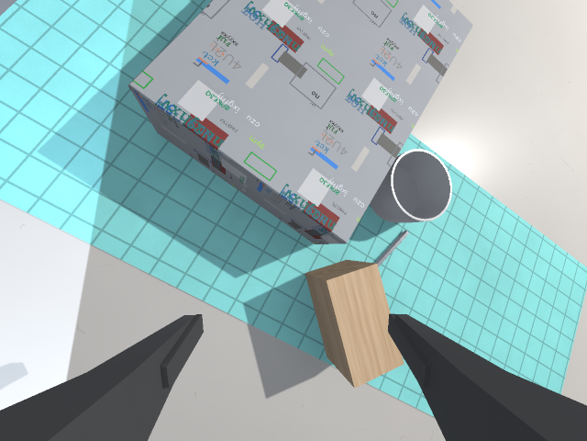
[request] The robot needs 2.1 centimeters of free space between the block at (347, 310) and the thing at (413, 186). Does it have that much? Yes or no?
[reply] yes
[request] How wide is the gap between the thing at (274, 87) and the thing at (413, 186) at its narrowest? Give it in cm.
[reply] 0.9 centimeters
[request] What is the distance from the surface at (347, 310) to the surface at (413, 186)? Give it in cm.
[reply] 13.1 centimeters
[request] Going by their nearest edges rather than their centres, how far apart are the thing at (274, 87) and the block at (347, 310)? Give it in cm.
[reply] 1.9 centimeters
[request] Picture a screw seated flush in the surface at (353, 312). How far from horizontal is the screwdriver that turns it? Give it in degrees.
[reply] 90 degrees
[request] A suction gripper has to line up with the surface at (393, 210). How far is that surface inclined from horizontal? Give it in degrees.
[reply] 88 degrees
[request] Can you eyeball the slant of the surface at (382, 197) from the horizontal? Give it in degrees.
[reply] 88 degrees
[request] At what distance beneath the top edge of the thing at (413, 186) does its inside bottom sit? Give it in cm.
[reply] 3.0 centimeters
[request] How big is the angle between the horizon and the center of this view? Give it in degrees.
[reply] 74 degrees
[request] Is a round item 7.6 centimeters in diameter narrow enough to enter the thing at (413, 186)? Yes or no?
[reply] no
